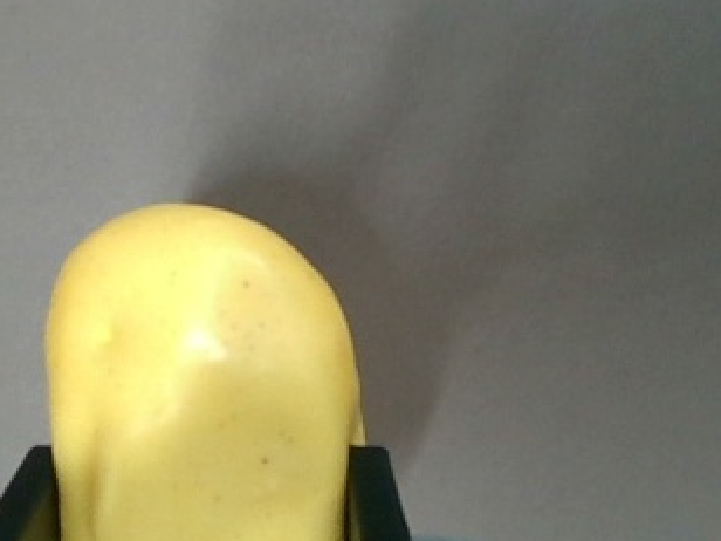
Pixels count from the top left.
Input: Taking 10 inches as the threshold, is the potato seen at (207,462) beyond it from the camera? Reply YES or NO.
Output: NO.
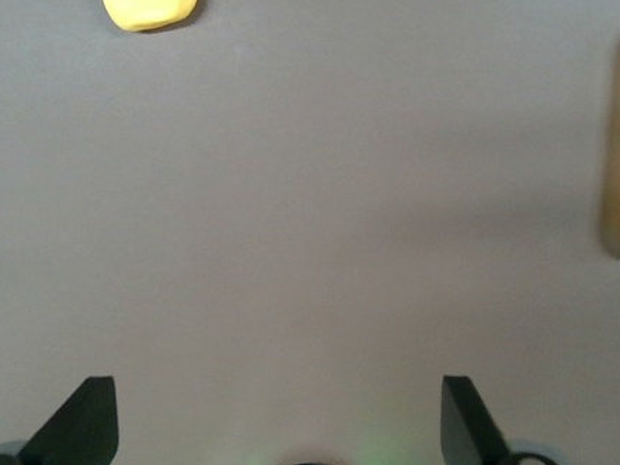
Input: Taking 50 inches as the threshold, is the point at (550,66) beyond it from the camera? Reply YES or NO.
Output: NO.
